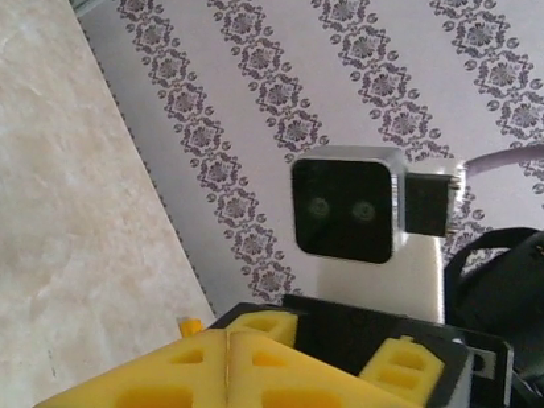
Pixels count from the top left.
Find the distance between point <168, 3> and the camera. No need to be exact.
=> That's 30 inches.
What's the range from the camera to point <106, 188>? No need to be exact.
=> I'd estimate 23 inches.
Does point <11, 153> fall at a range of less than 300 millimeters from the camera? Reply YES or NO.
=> NO
